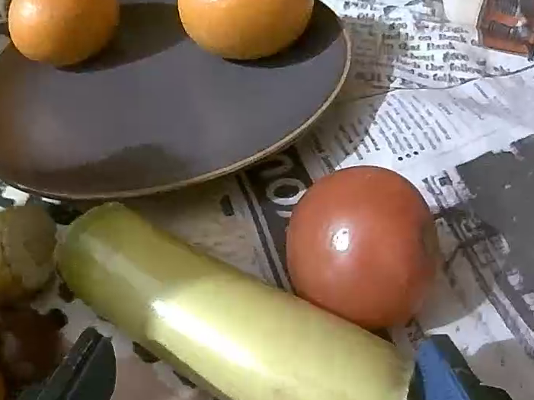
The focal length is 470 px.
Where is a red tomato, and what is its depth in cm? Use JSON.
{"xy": [362, 244], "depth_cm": 12.1}
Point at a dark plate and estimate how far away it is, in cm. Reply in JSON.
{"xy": [123, 130], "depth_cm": 20.5}
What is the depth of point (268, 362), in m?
0.11
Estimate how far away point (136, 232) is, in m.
0.14
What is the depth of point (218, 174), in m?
0.16
